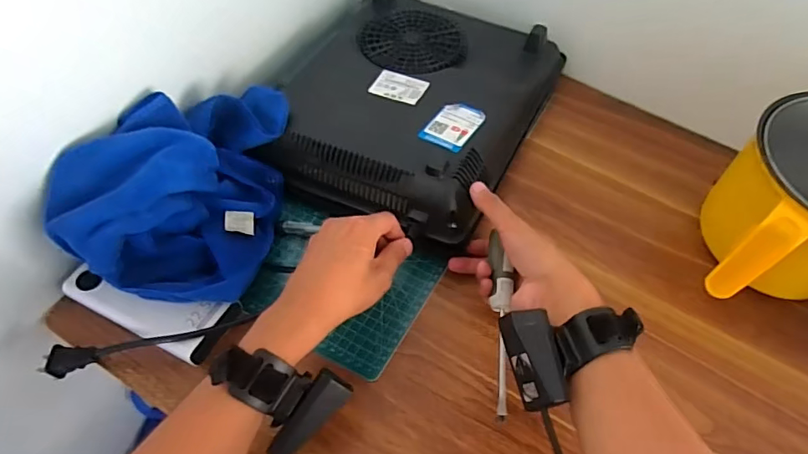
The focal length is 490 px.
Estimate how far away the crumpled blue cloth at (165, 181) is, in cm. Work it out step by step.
Endpoints: (42, 195), (282, 193)
Real size: about 22.3 cm
Apparent size = sqrt((282 - 42)^2 + (195 - 193)^2) = 240 px
Distance = focal length * real size / apparent size = 490 * 22.3 / 240 = 45.5 cm
